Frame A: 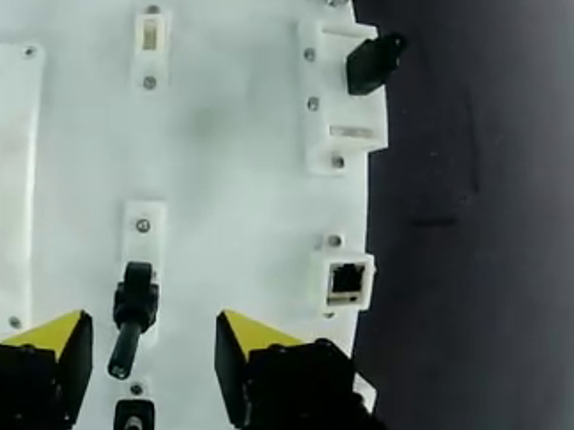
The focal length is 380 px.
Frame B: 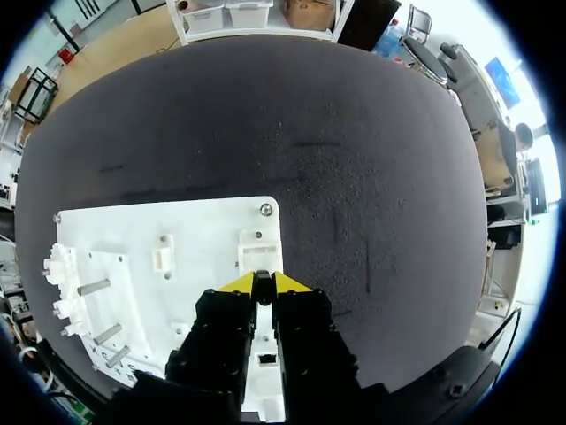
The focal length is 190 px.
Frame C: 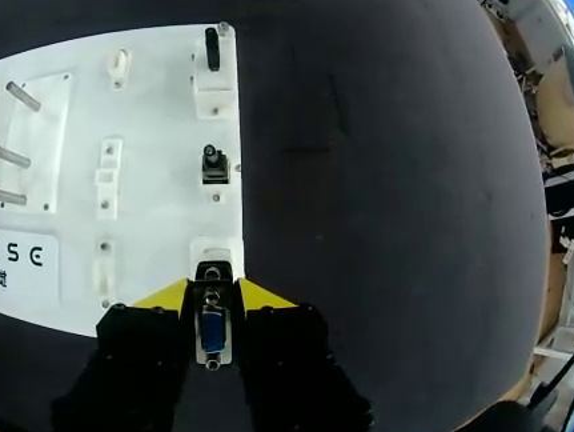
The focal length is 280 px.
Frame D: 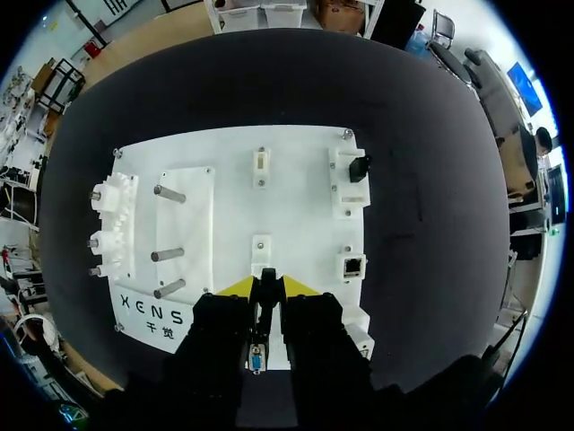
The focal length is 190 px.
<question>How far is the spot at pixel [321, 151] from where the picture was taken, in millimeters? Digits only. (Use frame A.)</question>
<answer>146</answer>
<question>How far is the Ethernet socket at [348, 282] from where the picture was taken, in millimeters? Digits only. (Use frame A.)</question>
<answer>144</answer>
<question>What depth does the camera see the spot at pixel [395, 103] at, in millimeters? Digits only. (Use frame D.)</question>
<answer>187</answer>
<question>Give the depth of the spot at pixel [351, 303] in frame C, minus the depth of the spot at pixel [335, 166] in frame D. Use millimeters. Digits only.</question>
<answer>57</answer>
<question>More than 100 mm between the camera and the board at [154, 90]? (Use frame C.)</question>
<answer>Yep.</answer>
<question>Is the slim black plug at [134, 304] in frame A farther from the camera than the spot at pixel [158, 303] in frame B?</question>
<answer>Nope.</answer>
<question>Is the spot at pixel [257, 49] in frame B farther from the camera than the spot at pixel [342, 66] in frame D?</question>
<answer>Nope.</answer>
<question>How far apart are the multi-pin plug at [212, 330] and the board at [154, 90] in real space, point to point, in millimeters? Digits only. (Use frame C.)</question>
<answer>174</answer>
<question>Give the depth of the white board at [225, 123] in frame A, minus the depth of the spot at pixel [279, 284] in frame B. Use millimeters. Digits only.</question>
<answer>54</answer>
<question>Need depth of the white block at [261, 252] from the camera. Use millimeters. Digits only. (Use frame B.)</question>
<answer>119</answer>
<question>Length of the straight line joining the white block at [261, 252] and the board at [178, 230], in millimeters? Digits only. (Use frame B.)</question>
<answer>71</answer>
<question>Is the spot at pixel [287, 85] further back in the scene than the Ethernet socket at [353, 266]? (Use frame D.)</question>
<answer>Yep.</answer>
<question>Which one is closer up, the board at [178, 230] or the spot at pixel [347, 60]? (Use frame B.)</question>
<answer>board at [178, 230]</answer>
